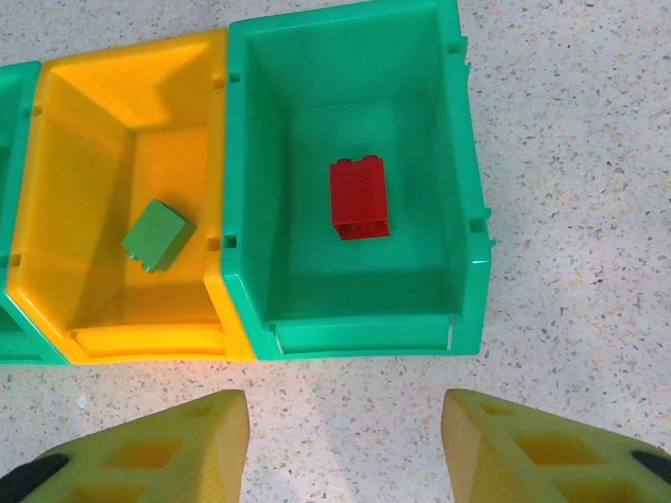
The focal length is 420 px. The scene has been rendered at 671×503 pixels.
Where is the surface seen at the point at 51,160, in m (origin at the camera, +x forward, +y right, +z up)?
(0.241, -0.165, 0.053)

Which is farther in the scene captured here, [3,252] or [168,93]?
[168,93]

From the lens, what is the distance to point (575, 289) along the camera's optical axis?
0.238 meters

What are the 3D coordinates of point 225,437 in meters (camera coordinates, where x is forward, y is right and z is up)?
(0.077, -0.021, -0.035)

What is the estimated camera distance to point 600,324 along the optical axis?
0.231 m

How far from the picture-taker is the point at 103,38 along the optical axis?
1.143ft

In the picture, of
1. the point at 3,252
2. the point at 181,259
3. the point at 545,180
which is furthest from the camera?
the point at 181,259

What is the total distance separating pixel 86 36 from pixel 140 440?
1.302ft

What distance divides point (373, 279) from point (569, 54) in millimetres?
195

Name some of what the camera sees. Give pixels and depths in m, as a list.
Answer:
- red brick (359, 197): 0.237 m
- green brick (158, 235): 0.276 m

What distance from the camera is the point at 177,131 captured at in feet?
1.015

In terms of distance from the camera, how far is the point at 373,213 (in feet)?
0.767

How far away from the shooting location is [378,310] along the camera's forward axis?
25.3cm

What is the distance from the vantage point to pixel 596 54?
0.266m

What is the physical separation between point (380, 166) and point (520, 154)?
94 mm

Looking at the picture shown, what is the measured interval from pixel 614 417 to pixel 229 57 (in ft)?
0.929

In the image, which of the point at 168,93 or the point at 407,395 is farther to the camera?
the point at 168,93

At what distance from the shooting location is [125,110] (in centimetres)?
28.6
